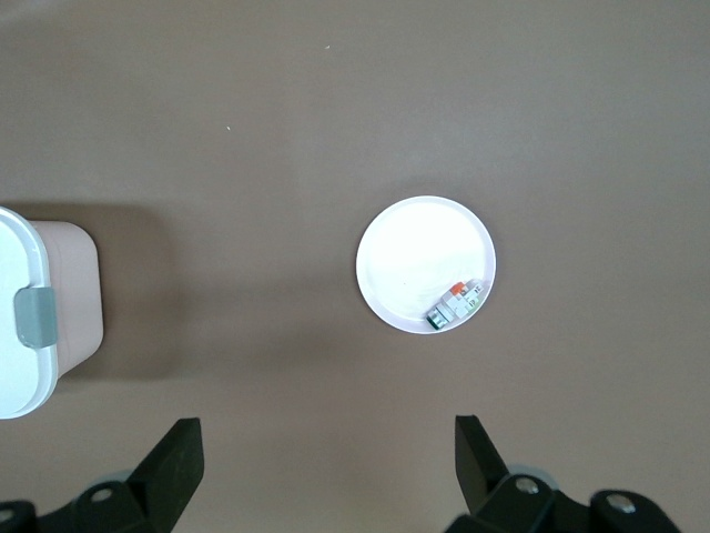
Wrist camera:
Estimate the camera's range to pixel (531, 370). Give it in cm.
That's 60.0 centimeters.
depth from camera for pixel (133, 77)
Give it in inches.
It's 22.1 inches away.
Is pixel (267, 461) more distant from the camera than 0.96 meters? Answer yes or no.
no
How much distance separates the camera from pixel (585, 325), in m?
Approximately 0.588 meters.
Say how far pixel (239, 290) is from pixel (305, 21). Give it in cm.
Around 36.4 centimeters.
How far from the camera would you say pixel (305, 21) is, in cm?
54.5 centimeters.
